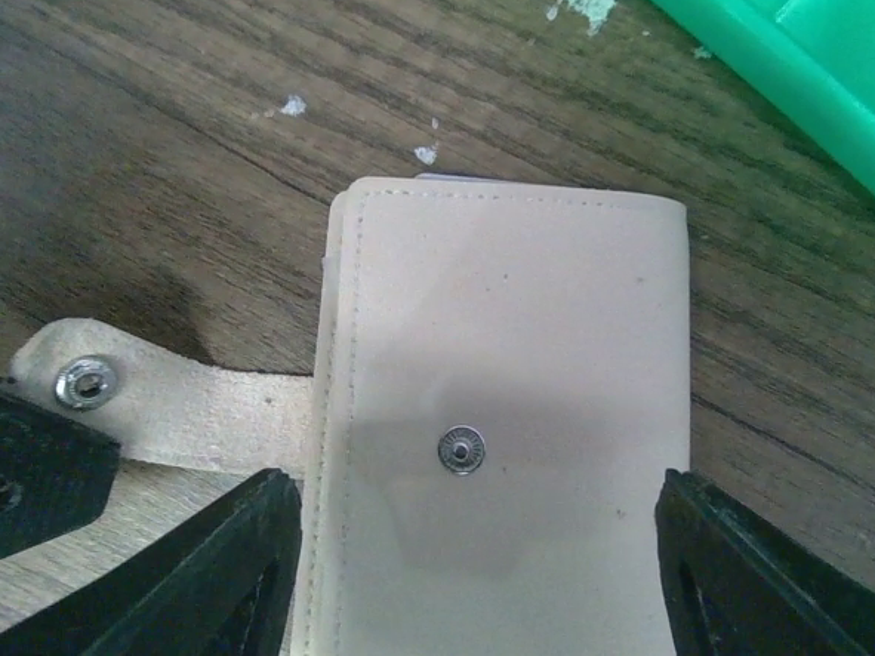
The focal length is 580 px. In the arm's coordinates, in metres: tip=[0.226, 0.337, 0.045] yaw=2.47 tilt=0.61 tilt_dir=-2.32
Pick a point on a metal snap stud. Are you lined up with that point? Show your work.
Metal snap stud: at (461, 449)
Spot straight below the gripper: (475, 494)
Error right in the image ~ -0.003 m
Error up in the image ~ 0.008 m
Image right, in the arm's axes = (cos(yaw), sin(yaw)) = (cos(2.47), sin(2.47)) = (-0.783, 0.622)
Image up, in the arm's axes = (-sin(yaw), cos(yaw)) = (-0.622, -0.783)
Move = error right * image right + error up * image up = -0.003 * (-0.783, 0.622) + 0.008 * (-0.622, -0.783) = (-0.003, -0.008) m
Goal = tip + move = (0.226, 0.337) + (-0.003, -0.008) = (0.223, 0.329) m
Length of the move = sqrt((-0.003)**2 + (-0.008)**2) = 0.009 m
Lined up (within 0.02 m)? 0.009 < 0.02, so yes
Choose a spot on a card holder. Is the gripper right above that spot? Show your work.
Card holder: at (505, 332)
Spot straight below the gripper: (475, 494)
Error right in the image ~ 0.005 m
Error up in the image ~ 0.031 m
Image right, in the arm's axes = (cos(yaw), sin(yaw)) = (cos(2.47), sin(2.47)) = (-0.783, 0.622)
Image up, in the arm's axes = (-sin(yaw), cos(yaw)) = (-0.622, -0.783)
Move = error right * image right + error up * image up = 0.005 * (-0.783, 0.622) + 0.031 * (-0.622, -0.783) = (-0.023, -0.021) m
Goal = tip + move = (0.226, 0.337) + (-0.023, -0.021) = (0.203, 0.316) m
Length of the move = sqrt((-0.023)**2 + (-0.021)**2) = 0.031 m
Lined up (within 0.02 m)? 0.031 >= 0.02, so no
